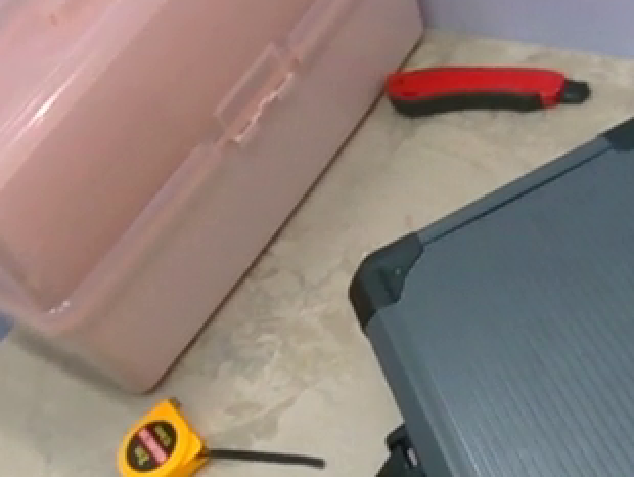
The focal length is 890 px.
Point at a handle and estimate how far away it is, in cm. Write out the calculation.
Location: (436, 89)
Endpoints: (387, 92), (587, 92)
Size in pixels = 587 - 387 = 200 px
Real size: about 15.2 cm
Distance from the camera = focal length * real size / size in pixels = 890 * 15.2 / 200 = 67.6 cm
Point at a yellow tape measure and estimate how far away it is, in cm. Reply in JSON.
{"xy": [160, 457], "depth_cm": 59.6}
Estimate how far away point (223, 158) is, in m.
0.609
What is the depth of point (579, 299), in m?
0.425
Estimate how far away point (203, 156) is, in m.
0.601
